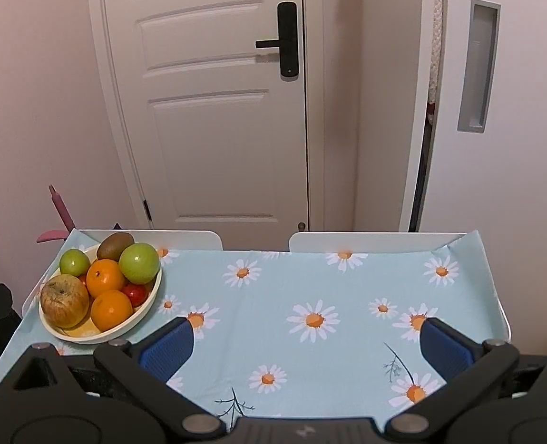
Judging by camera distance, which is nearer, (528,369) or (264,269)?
(528,369)

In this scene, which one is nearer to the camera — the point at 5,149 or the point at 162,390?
the point at 162,390

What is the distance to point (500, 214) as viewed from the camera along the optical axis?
53.0 centimetres

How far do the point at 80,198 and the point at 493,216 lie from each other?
4.282 ft

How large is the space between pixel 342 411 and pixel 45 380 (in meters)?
0.317

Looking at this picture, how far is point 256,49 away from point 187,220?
2.764 feet

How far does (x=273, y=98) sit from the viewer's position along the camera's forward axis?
49.44 inches

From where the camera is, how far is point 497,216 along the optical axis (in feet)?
1.747

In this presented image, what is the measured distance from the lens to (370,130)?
36.11 inches

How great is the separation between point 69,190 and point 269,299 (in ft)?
3.368

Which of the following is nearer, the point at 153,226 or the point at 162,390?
the point at 162,390

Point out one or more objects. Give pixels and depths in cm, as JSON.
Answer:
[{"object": "white door", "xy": [214, 88], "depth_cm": 125.9}, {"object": "light blue daisy tablecloth", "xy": [324, 287], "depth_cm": 46.9}, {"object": "cream bowl", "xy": [128, 326], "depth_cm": 40.1}]

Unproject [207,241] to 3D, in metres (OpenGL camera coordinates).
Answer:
(-0.102, -0.030, -0.539)

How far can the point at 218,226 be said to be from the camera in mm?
1634

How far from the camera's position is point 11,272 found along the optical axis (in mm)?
837

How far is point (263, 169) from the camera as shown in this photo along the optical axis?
1436 millimetres

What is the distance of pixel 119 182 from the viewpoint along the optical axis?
57.90 inches

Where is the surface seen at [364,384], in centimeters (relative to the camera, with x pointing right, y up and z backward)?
(9.6, -17.5, -34.4)
